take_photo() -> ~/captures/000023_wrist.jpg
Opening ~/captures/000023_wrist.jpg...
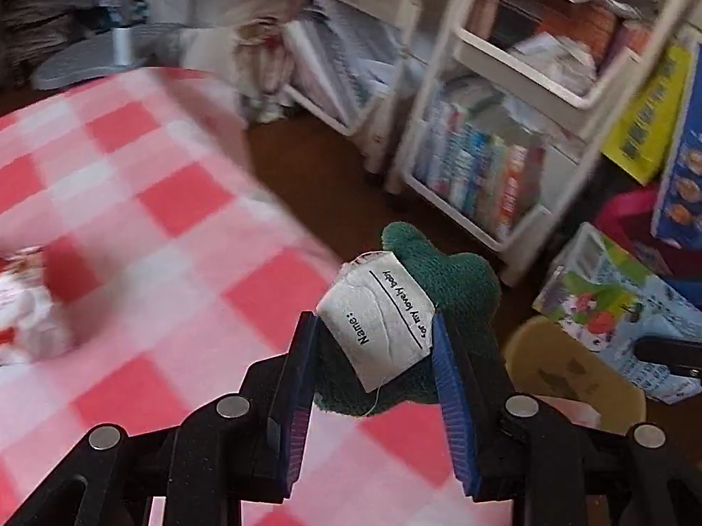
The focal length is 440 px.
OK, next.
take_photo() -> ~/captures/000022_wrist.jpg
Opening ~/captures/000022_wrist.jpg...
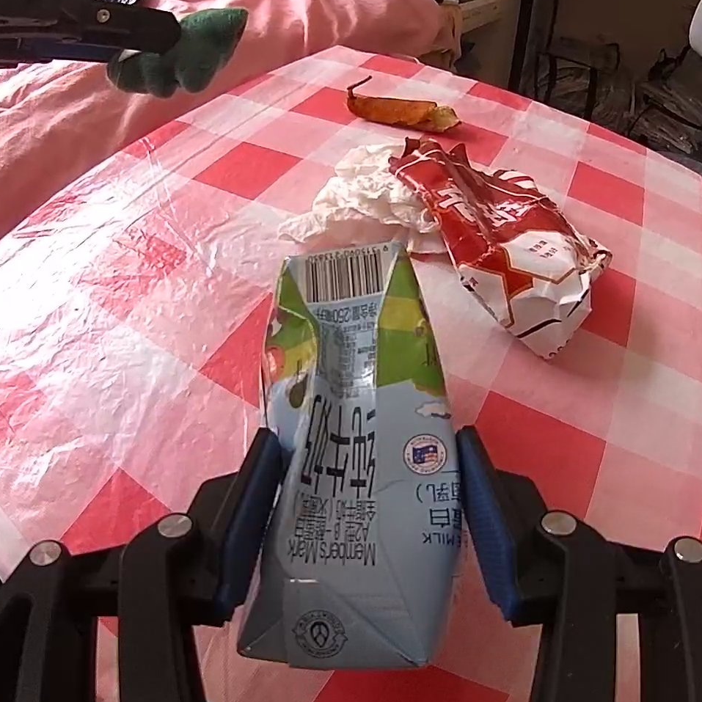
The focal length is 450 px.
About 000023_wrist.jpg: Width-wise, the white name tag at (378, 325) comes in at 3 centimeters.
